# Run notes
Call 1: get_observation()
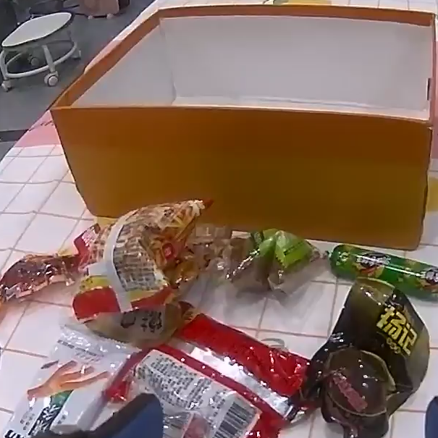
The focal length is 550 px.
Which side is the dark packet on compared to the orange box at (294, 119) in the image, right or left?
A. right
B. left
A

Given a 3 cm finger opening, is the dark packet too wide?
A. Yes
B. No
A

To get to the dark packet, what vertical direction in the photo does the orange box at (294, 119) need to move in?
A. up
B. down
B

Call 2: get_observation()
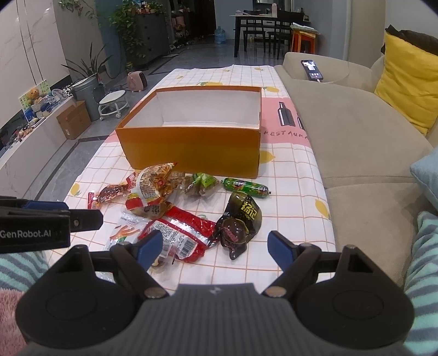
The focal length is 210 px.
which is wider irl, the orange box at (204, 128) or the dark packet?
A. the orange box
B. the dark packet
A

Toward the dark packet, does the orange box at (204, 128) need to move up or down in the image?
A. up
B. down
B

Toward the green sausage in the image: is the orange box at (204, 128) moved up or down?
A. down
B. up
A

